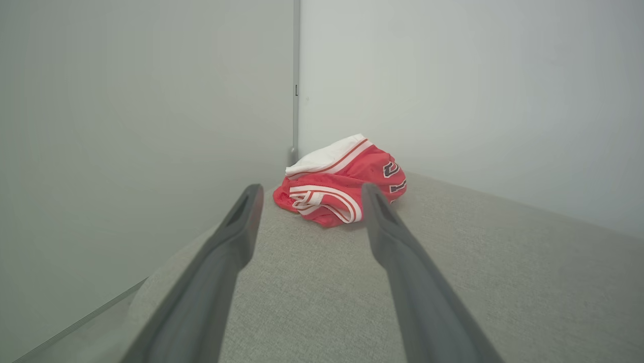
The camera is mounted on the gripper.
Prompt: Find which of point (324, 352) and point (440, 205) lies farther from the camera. Use a full sentence.
Response: Out of point (324, 352) and point (440, 205), the one further from the camera is point (440, 205).

Prompt: Judging from the image, how far is point (432, 116) from the garment at (343, 186)? Use a full sentence.
Response: A straight line from point (432, 116) to the garment at (343, 186) would be 443 mm long.

Prompt: Which has the larger distance to the camera, point (432, 116) or the garment at (343, 186)? Use a full sentence.
Response: Of the pair point (432, 116) and the garment at (343, 186), the one farther out is point (432, 116).

Prompt: nearer the camera? point (414, 51) or point (298, 90)
Use a full sentence.
Response: Weighing point (414, 51) against point (298, 90) for camera distance, the nearer is point (414, 51).

Prompt: Find the depth of point (127, 185). Use a full sentence.
Response: In this image, the depth of point (127, 185) is roughly 486 mm.

